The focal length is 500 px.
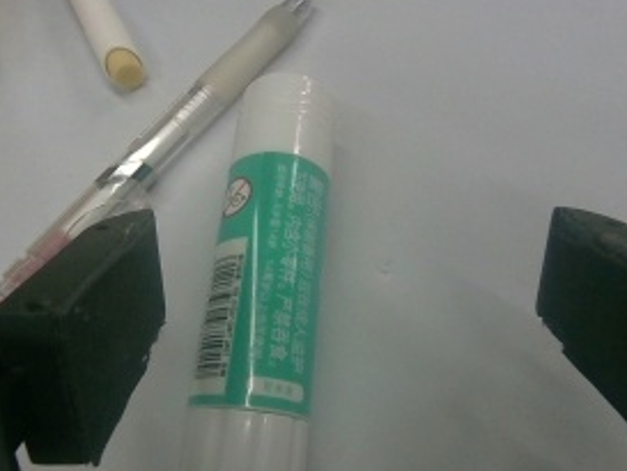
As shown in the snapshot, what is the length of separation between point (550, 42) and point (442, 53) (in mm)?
34

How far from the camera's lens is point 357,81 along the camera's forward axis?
157 mm

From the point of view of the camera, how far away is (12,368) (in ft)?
0.210

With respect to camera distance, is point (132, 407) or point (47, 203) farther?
point (47, 203)

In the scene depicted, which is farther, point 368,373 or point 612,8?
point 612,8

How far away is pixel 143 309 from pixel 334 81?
101 mm

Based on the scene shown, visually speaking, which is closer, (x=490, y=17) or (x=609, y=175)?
(x=609, y=175)

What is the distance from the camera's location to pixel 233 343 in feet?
0.316

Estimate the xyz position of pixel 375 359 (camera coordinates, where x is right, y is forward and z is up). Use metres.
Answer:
(0.015, 0.117, -0.029)

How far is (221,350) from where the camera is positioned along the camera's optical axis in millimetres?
97

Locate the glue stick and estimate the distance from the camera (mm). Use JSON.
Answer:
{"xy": [267, 286], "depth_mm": 102}

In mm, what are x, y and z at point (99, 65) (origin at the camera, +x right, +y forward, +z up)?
(-74, 173, 59)

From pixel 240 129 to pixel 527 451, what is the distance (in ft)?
0.325

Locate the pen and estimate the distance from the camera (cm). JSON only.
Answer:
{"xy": [175, 127], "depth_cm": 14.6}

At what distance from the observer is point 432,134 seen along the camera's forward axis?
0.474 ft

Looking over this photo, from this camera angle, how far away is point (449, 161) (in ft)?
0.459

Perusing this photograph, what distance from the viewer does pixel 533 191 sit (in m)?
0.133

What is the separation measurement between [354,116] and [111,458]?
0.111 meters

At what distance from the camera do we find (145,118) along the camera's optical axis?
0.523ft
